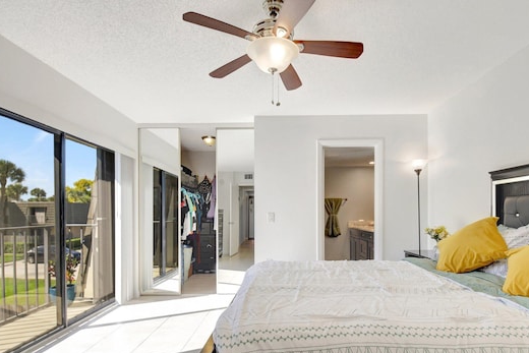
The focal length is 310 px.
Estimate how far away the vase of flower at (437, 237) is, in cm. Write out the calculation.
Opposite edges: (427, 227), (436, 260)
Real size ≈ 34.4 cm
Size in pixels = sqrt((436 - 427)^2 + (260 - 227)^2) = 34 px
Depth = focal length * real size / size in pixels = 310 * 34.4 / 34 = 313.6 cm
